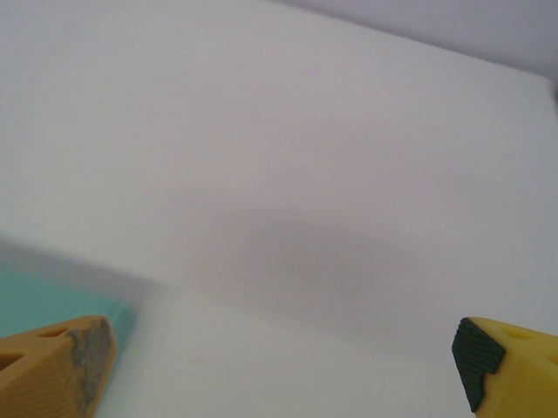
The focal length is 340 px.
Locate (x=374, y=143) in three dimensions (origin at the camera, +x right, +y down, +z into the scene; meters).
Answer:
(0.105, -0.073, 0.382)

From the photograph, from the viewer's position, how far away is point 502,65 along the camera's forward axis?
499mm

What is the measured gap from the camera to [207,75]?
390 mm

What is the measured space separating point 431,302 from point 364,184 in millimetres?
129

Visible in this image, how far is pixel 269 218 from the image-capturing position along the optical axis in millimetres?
315

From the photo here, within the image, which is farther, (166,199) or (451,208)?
(451,208)

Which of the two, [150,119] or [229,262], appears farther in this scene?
[150,119]

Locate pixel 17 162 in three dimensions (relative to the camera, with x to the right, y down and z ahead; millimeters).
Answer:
(-234, -41, 300)

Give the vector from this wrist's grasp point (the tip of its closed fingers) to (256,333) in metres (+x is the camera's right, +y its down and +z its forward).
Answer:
(-0.020, 0.062, 0.171)

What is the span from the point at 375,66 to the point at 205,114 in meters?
0.239

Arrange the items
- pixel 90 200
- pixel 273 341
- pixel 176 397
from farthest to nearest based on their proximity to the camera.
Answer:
1. pixel 90 200
2. pixel 273 341
3. pixel 176 397

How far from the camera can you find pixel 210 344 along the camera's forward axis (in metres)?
0.256

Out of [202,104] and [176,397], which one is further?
[202,104]

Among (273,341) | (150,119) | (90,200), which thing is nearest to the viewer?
(273,341)

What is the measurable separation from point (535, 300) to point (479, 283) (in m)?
0.058

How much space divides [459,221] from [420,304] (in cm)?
10.6

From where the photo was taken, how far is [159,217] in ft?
0.976

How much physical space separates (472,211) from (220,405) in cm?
30.6

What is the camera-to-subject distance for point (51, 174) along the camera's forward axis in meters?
0.300

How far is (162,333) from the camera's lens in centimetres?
25.4

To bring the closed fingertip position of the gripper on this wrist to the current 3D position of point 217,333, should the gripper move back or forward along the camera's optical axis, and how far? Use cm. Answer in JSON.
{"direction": "forward", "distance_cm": 16.6}

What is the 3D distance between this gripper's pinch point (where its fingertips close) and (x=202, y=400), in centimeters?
18.4

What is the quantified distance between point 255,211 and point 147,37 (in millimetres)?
262

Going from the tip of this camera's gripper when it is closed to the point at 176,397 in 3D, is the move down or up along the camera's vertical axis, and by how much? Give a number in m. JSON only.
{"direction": "down", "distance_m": 0.096}

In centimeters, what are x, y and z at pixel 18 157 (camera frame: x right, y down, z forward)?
(-23.5, -4.6, 30.2)

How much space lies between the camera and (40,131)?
0.318m

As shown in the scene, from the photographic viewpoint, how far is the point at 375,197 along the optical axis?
346mm
